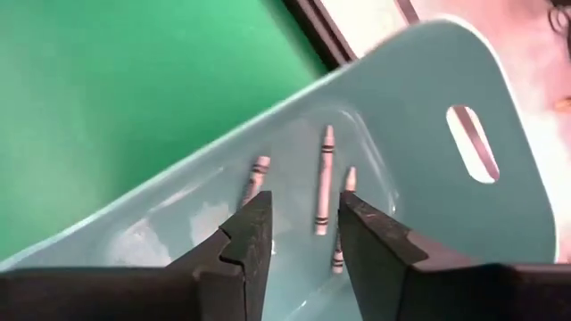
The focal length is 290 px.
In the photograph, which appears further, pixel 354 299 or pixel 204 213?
pixel 354 299

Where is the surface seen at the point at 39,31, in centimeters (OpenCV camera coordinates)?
(-15.3, -8.1, 18.1)

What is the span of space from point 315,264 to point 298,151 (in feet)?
0.322

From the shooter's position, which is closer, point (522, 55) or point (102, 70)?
point (102, 70)

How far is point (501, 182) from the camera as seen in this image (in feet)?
0.636

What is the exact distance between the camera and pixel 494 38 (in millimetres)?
1638

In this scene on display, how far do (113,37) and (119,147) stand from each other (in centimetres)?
7.5

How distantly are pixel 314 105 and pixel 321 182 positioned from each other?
65mm

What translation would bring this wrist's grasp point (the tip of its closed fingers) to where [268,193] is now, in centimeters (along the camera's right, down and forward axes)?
(-1.6, -0.7, -0.8)

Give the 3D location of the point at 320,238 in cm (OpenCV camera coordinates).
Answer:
(3.3, 6.8, 25.1)

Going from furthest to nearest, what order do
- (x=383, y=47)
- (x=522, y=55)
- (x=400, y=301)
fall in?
(x=522, y=55), (x=383, y=47), (x=400, y=301)

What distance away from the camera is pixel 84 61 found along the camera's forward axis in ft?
0.623

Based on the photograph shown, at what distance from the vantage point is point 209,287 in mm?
36

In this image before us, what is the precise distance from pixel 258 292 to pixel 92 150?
173 mm

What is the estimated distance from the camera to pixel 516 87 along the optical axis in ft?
5.622

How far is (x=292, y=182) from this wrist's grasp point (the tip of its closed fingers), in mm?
132

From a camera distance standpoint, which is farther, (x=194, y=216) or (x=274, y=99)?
(x=274, y=99)

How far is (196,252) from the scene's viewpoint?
0.207 feet

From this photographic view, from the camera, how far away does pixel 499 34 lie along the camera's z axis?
1654 millimetres

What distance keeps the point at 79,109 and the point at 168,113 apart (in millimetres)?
55

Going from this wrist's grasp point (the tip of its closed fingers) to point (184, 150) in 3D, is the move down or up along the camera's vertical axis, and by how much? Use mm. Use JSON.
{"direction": "up", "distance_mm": 25}

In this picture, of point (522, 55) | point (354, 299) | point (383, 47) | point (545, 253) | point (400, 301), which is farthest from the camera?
point (522, 55)

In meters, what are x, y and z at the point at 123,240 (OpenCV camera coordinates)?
(-0.108, 0.055, 0.197)

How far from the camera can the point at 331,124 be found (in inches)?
9.93

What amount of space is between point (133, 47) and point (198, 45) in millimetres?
45

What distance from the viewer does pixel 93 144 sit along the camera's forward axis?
0.630 ft

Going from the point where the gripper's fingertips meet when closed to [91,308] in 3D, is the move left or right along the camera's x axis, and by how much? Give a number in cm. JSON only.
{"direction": "left", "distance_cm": 3.3}
